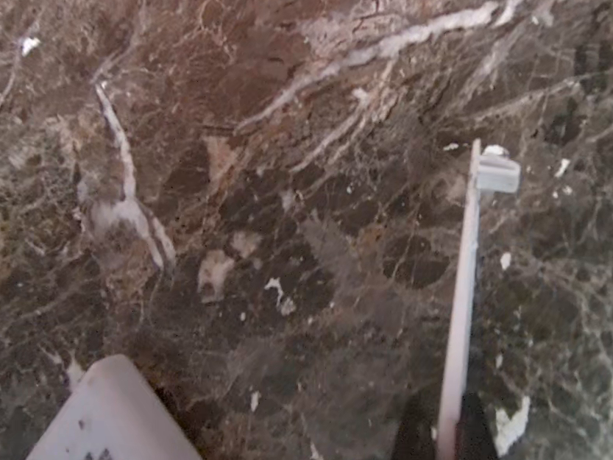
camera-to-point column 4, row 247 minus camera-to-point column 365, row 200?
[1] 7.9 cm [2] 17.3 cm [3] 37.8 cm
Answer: 1
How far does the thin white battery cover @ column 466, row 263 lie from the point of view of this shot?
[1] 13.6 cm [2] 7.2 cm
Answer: 1
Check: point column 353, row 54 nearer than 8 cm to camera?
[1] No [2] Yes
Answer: 1
